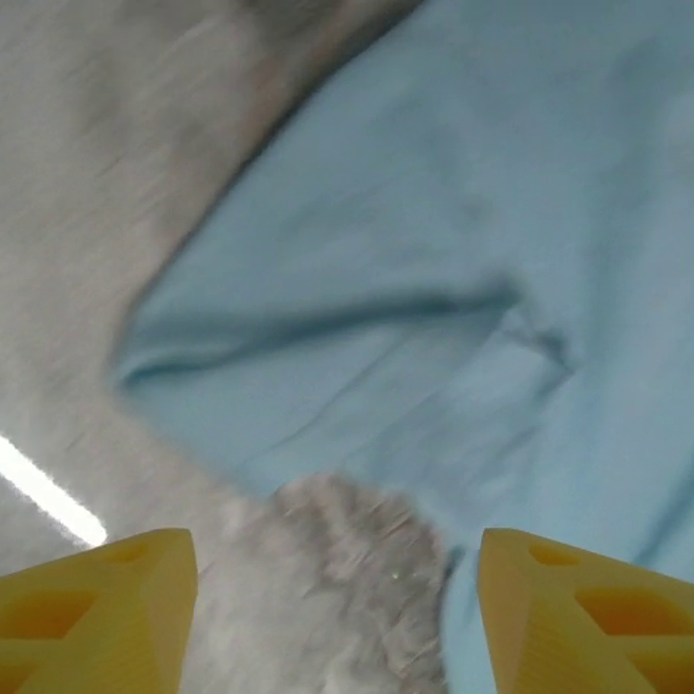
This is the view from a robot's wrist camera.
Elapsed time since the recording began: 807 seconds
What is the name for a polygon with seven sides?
A heptagon
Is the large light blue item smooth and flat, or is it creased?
Creased
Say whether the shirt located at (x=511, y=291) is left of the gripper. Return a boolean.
false
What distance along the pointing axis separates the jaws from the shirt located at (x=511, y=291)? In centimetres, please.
13.3
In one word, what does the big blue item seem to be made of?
Fabric
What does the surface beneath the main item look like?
It is a mottled grey-brown surface.
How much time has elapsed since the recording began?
807 seconds
